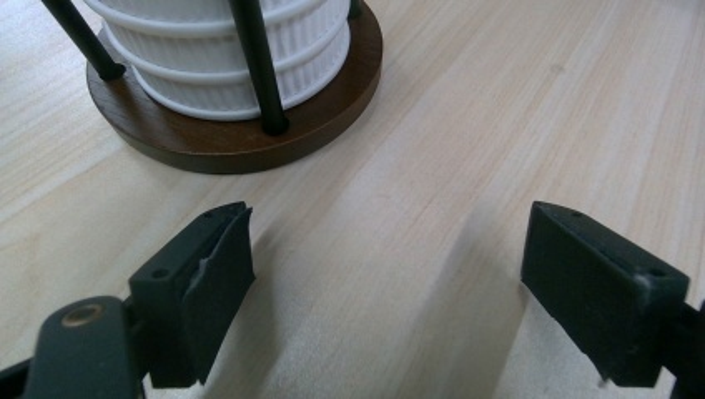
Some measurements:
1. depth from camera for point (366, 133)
around 133 millimetres
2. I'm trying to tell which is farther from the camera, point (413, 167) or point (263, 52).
point (413, 167)
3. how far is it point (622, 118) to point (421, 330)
around 118 millimetres
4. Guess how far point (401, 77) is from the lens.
around 148 millimetres
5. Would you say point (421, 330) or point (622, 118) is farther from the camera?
point (622, 118)
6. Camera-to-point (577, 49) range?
around 161 millimetres
